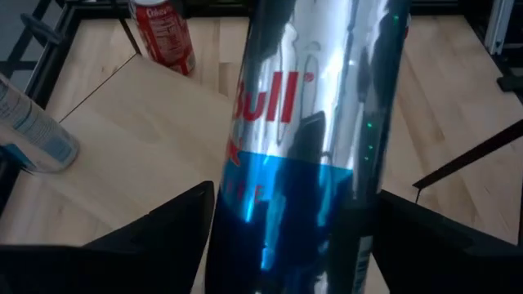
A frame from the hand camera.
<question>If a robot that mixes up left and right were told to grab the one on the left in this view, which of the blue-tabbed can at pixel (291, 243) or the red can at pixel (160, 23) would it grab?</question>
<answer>the blue-tabbed can</answer>
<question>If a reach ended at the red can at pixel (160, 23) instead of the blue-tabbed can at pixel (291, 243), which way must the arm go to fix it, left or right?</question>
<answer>right</answer>
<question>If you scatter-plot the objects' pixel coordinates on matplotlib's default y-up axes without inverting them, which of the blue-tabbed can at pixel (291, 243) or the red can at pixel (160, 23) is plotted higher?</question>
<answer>the blue-tabbed can</answer>
